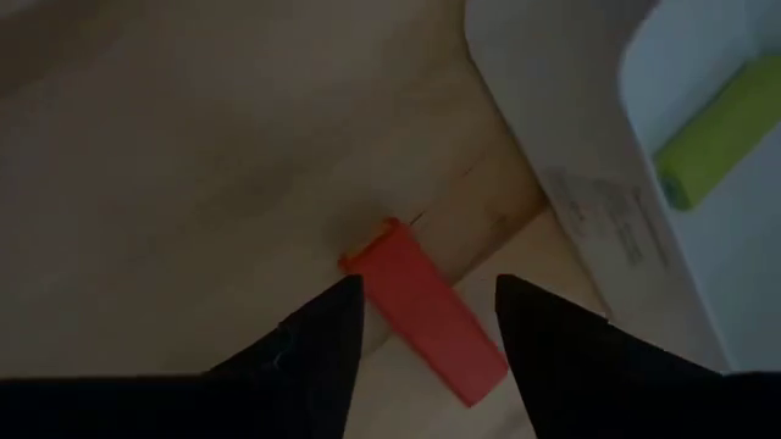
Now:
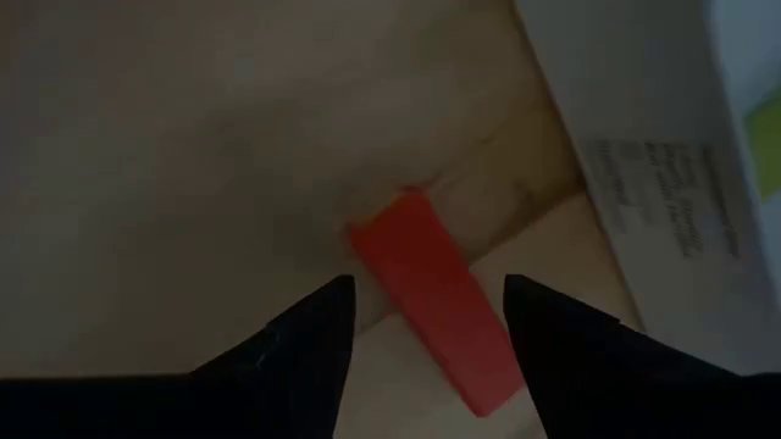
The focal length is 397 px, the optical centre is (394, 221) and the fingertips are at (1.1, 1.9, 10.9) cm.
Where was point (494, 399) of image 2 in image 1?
[481, 391]
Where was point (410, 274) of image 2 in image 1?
[404, 301]
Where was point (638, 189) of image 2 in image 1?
[590, 209]
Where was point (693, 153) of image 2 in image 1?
[626, 192]
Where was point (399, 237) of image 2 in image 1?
[391, 269]
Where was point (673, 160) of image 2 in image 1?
[612, 193]
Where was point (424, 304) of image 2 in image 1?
[418, 325]
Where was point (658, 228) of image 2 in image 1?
[610, 241]
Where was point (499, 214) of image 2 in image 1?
[476, 237]
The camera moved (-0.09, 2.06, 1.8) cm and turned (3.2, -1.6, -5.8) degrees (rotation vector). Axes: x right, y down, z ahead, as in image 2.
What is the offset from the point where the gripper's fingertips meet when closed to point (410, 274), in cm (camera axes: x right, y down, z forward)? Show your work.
In image 1: (404, 301)
Lens distortion: small
Without the rotation = (404, 301) rotated by (-3.2, 1.6, 5.8) degrees = (406, 326)
Parallax in y = 326 - 274 = 52 px
Pixels from centre = 326 - 221 = 105 px
Depth = (focal length * move down - pixels from centre * move ahead) / parallax = (397 * 2.06 - 105 * 1.8) / 52 = (817.82 - 189) / 52 = 628.82 / 52 = 12.1 cm
Right of the camera = (x - centre x) * depth / focal length = (410 - 394) * 12.1 / 397 = 0.5 cm
Down from the camera = (y - centre y) * depth / focal length = (274 - 221) * 12.1 / 397 = 1.6 cm
From the fingertips = (right, down, depth) - fingertips = (0.5, 1.6, 12.1) - (1.1, 1.9, 10.9) = (-0.6, -0.3, 1.2) cm
If I closed now, would that point be between the fingertips? maybe
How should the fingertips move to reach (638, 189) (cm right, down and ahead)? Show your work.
In image 1: (590, 209)
Lens distortion: small
Without the rotation = (590, 209) rotated by (-3.2, 1.6, 5.8) degrees = (603, 252)
Parallax in y = 252 - 189 = 63 px
Pixels from centre = 252 - 221 = 31 px
Depth = (focal length * move down - pixels from centre * move ahead) / parallax = (397 * 2.06 - 31 * 1.8) / 63 = (817.82 - 55.8) / 63 = 762.02 / 63 = 12.1 cm
Right of the camera = (x - centre x) * depth / focal length = (638 - 394) * 12.1 / 397 = 7.4 cm
Down from the camera = (y - centre y) * depth / focal length = (189 - 221) * 12.1 / 397 = -1.0 cm
From the fingertips = (right, down, depth) - fingertips = (7.4, -1.0, 12.1) - (1.1, 1.9, 10.9) = (6.3, -2.9, 1.2) cm
If I closed now, would that point be between the fingertips? no
